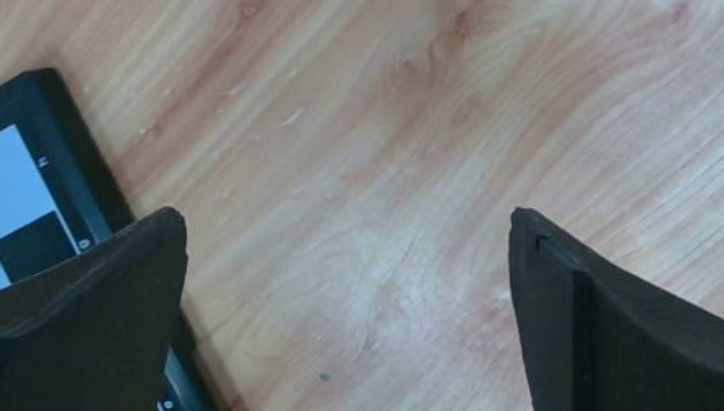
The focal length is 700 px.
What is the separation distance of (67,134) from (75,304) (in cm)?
16.5

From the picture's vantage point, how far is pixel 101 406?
10.4 centimetres

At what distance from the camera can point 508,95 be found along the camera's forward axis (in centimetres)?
21.6

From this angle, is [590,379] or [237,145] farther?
[237,145]

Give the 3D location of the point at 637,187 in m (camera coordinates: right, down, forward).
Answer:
(0.085, -0.006, 0.214)

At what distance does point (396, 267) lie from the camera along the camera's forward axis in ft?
0.785

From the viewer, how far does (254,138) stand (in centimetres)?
24.0

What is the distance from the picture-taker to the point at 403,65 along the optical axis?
8.71 inches

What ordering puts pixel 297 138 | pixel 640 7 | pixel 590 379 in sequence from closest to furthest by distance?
pixel 590 379 → pixel 640 7 → pixel 297 138

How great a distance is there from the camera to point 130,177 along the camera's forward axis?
0.254 m

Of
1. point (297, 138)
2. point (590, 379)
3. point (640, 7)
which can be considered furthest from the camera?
point (297, 138)

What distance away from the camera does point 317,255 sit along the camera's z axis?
24.5 cm

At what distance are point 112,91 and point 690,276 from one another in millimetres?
203

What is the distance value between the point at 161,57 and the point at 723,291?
0.199m

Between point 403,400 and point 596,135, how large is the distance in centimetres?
11.3

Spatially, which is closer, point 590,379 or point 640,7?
point 590,379

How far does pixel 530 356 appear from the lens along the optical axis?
0.132 meters

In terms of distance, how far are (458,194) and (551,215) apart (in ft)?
0.098

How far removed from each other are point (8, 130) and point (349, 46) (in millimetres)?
123

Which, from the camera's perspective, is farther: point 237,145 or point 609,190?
point 237,145

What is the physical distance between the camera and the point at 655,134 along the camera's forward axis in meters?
0.209

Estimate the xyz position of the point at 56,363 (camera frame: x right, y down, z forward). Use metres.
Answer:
(-0.038, 0.019, 0.090)

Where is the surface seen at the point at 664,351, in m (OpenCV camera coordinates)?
(0.032, 0.015, 0.074)
